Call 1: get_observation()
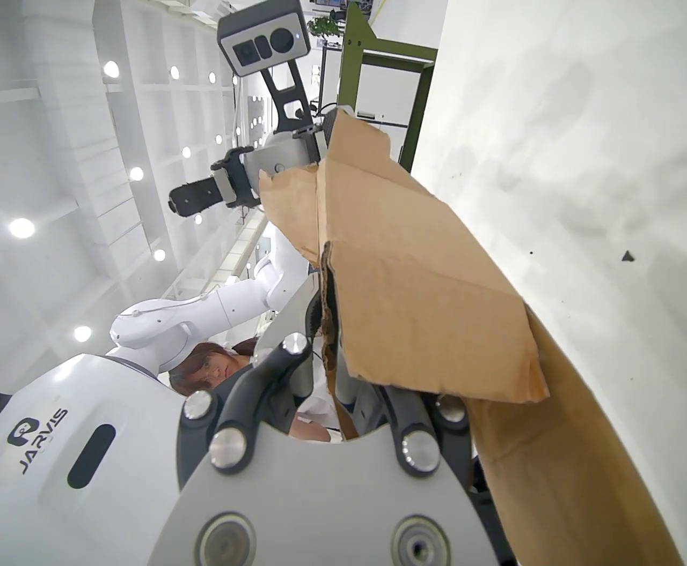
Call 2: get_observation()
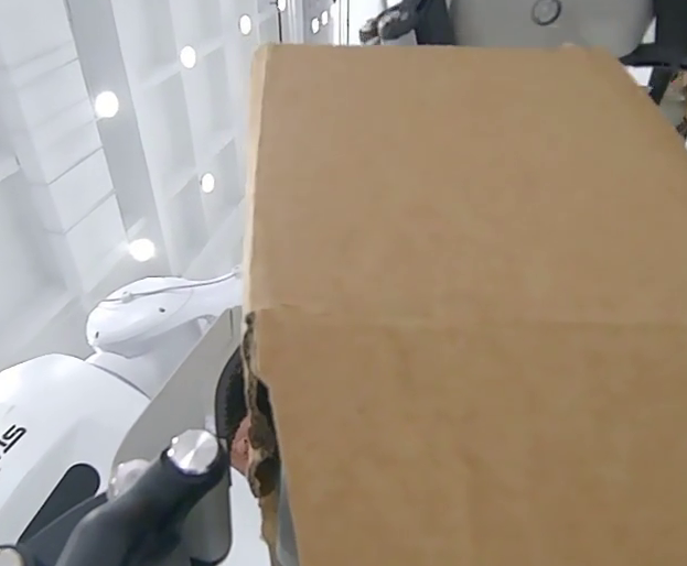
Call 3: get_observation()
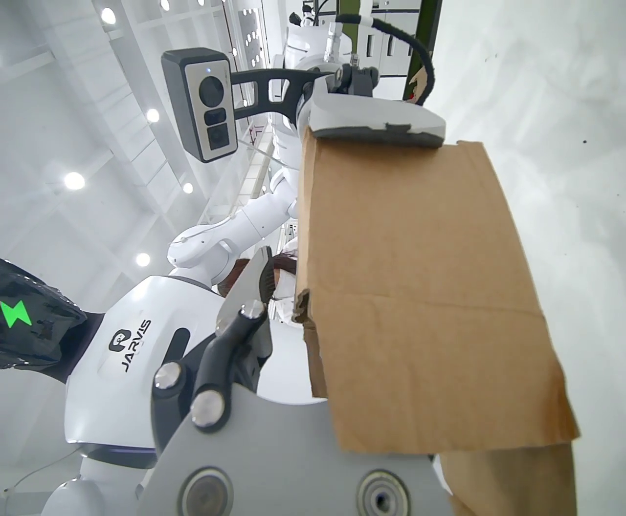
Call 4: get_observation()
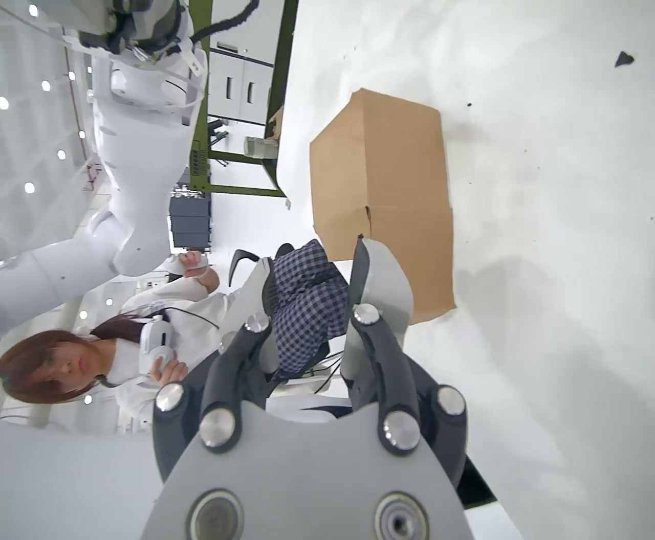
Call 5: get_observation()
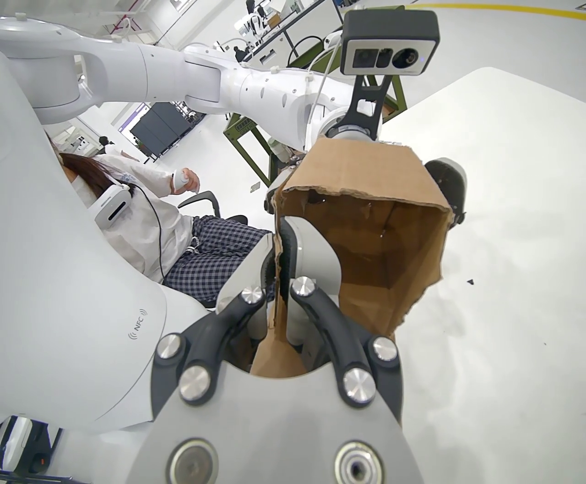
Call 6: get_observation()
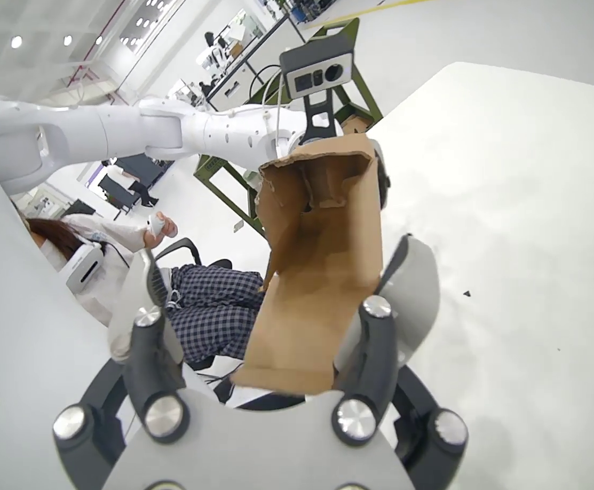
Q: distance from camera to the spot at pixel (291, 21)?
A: 1453 mm.
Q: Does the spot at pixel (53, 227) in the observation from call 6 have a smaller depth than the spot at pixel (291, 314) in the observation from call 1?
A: No.
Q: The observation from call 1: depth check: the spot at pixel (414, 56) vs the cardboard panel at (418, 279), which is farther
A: The spot at pixel (414, 56).
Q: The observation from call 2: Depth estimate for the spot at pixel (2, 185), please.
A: 4096 mm.
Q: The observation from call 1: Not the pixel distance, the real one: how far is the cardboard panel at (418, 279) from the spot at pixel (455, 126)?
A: 412 mm.
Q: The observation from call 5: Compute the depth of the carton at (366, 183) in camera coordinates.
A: 107 mm.
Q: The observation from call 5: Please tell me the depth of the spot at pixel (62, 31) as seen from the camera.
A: 242 mm.
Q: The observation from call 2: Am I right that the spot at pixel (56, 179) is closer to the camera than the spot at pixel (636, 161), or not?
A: No.
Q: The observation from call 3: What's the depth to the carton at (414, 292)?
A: 66 mm.
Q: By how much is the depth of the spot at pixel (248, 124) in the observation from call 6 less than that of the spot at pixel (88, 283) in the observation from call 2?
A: 4347 mm.
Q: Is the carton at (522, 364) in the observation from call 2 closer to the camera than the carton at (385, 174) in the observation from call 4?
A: Yes.
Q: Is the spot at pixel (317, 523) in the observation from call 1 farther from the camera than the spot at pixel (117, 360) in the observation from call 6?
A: No.
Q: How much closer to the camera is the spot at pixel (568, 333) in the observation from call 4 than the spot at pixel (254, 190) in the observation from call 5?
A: 2122 mm.
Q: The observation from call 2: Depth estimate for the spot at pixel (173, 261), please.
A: 5597 mm.
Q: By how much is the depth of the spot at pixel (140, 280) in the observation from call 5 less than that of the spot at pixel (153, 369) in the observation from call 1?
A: 151 mm.
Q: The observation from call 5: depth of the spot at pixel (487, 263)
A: 284 mm.
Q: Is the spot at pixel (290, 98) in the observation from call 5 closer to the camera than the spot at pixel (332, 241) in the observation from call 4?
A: No.
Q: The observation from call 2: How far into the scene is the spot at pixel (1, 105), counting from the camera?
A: 3932 mm.
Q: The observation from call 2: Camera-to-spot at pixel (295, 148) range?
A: 93 mm.
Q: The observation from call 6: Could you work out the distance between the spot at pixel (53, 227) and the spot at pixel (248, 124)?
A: 718 mm.
